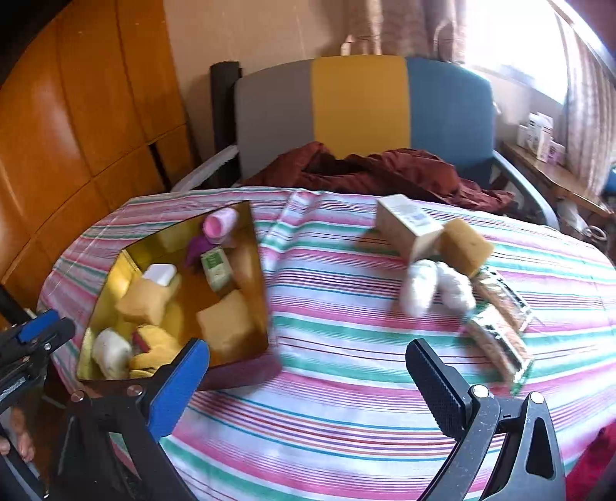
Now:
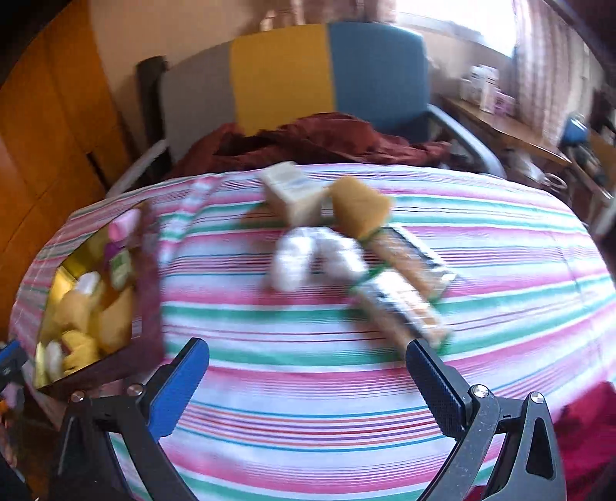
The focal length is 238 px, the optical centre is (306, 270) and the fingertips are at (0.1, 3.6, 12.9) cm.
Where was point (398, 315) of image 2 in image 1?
[501, 344]
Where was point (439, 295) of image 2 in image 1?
[523, 330]
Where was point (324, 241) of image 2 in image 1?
[445, 275]
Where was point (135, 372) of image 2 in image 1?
[242, 385]
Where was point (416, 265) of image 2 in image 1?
[508, 304]
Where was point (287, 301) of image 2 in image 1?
[413, 326]
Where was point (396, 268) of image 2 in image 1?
[493, 304]
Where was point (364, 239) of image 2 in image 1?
[471, 277]
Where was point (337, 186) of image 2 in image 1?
[452, 226]
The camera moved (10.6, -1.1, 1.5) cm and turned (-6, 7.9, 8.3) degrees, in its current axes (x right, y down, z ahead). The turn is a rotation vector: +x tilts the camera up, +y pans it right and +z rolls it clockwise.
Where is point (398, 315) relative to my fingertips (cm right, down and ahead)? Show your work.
Same point in image 1: (501, 344)
Lens distortion: too large to triangulate
Depth ≈ 19.7 cm
Right of the camera ≈ 8.1 cm
Down from the camera ≈ 4.0 cm
From the fingertips = (right, down, depth) - fingertips = (8.1, 4.0, 19.7) - (0.1, 3.6, 12.9) = (8.0, 0.4, 6.8) cm
Between the fingers? no
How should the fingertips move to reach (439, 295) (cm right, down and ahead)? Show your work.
Same point in image 1: (523, 330)
Lens distortion: too large to triangulate
Depth ≈ 21.4 cm
Right of the camera ≈ 13.6 cm
Down from the camera ≈ 2.6 cm
From the fingertips = (right, down, depth) - fingertips = (13.6, 2.6, 21.4) - (0.1, 3.6, 12.9) = (13.5, -1.0, 8.5) cm
Between the fingers? no
